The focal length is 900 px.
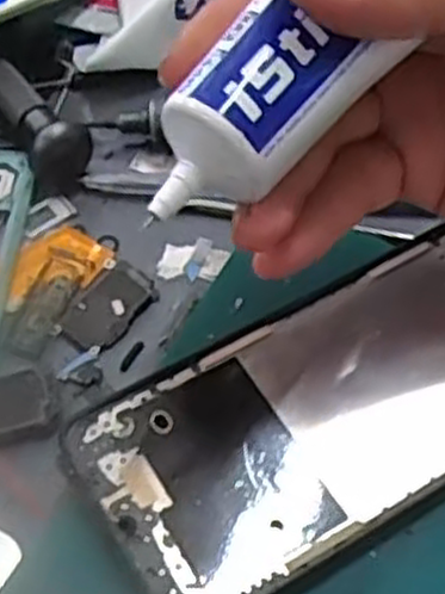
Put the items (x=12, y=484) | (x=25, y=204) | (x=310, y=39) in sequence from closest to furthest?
(x=310, y=39) → (x=12, y=484) → (x=25, y=204)

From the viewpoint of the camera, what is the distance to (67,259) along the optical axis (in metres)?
0.326

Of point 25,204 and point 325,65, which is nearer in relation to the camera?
point 325,65

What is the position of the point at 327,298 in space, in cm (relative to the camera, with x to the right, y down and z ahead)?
(3.3, 0.1, 28.8)

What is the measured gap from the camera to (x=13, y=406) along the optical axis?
0.288 metres

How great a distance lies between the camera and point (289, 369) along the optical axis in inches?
10.81

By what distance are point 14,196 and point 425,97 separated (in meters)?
0.157

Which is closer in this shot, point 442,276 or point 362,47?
point 362,47

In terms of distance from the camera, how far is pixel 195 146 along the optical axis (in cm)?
19.8

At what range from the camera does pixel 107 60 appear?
36.4 centimetres

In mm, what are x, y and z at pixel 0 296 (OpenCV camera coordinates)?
(-78, 0, 315)

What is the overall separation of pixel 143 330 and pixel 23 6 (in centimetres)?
13.6

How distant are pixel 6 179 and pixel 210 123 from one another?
0.167 metres

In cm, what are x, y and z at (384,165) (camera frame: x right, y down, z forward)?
(4.5, -3.6, 25.2)

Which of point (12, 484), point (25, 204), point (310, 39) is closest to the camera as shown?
point (310, 39)

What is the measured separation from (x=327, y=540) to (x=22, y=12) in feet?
0.754

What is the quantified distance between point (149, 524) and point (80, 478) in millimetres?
24

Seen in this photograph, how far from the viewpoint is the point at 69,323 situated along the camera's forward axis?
30.9cm

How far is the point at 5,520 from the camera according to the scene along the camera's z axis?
0.267 metres

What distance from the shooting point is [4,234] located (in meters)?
0.329

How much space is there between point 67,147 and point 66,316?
0.066m

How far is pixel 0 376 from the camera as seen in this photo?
0.966ft
